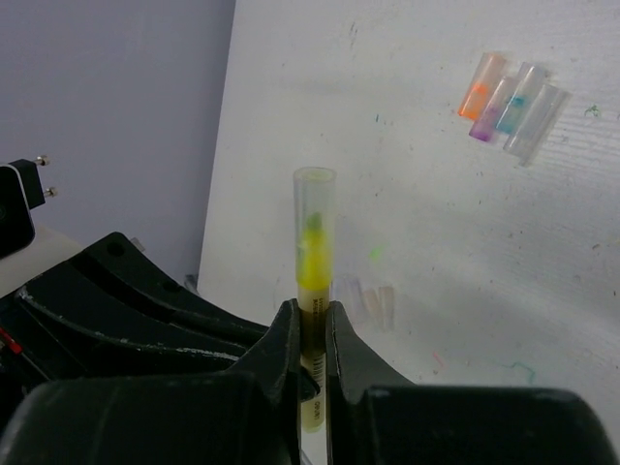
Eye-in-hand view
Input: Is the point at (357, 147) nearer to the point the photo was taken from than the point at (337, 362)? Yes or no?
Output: No.
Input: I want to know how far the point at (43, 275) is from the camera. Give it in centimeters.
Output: Approximately 15.4 cm.
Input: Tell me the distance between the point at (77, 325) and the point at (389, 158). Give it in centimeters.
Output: It comes to 24.1 cm.
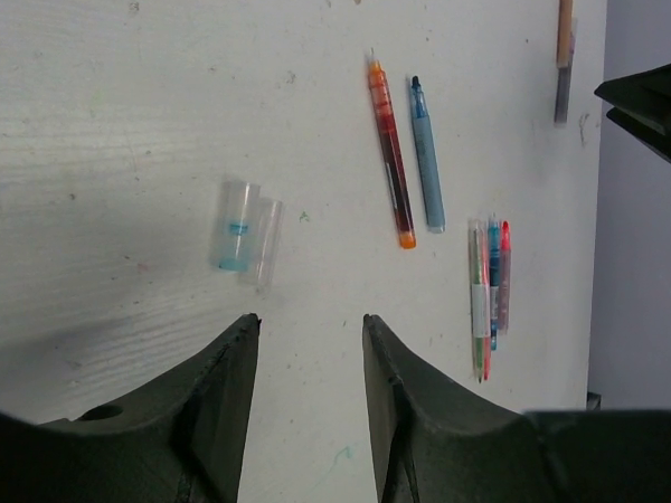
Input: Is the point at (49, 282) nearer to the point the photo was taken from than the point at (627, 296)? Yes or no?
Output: Yes.
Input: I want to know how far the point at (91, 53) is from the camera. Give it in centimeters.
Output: Approximately 14.6 cm.
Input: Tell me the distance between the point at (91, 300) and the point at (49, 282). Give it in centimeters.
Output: It comes to 1.5 cm.
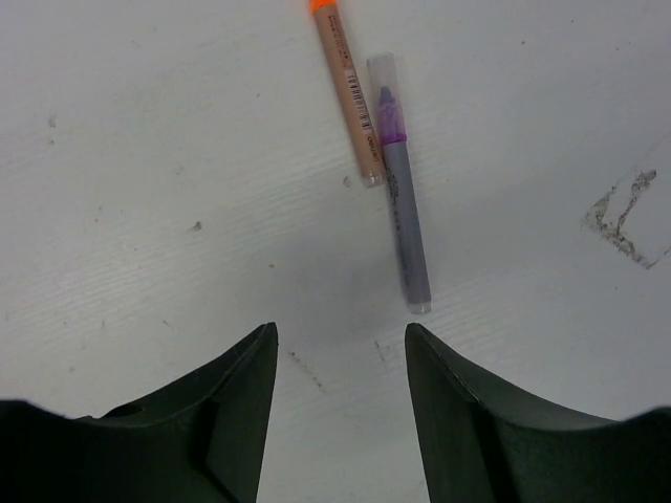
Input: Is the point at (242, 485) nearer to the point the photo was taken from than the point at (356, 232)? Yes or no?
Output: Yes.
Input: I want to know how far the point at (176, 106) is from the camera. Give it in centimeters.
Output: Approximately 19.2 cm.
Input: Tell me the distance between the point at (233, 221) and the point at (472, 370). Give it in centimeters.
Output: It comes to 13.7 cm.
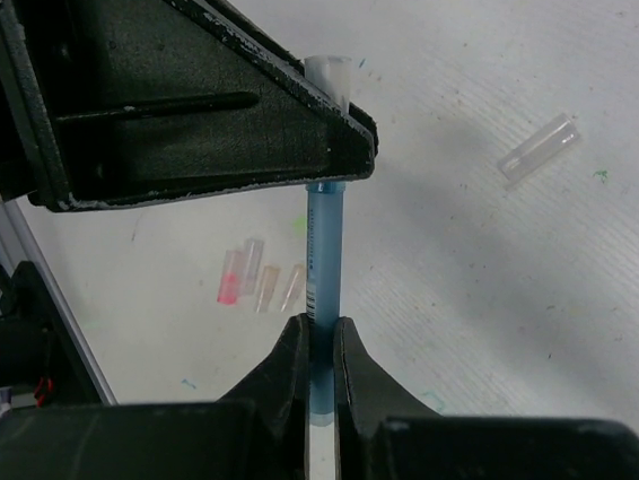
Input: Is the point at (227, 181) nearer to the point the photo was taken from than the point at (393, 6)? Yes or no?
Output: Yes.
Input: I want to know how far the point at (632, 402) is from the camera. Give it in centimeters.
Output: Approximately 19.9 cm.
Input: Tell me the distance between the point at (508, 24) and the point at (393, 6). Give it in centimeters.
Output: It comes to 7.6 cm.
